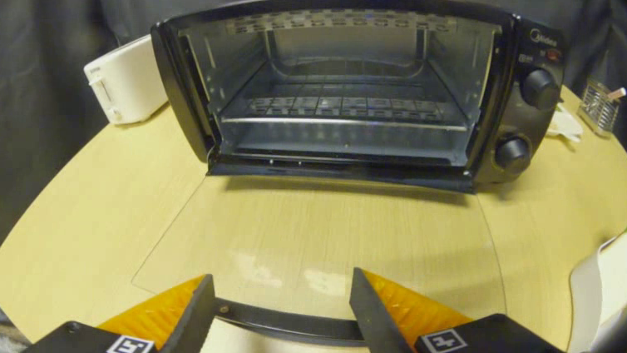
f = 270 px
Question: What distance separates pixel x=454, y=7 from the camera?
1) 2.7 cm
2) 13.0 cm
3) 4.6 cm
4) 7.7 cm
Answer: 2

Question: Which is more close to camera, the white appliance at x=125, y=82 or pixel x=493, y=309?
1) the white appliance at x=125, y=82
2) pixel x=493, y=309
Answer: 2

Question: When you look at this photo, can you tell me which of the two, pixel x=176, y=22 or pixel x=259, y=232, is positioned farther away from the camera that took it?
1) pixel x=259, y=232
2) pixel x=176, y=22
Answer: 1

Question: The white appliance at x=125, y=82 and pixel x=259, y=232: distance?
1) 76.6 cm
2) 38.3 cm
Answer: 2

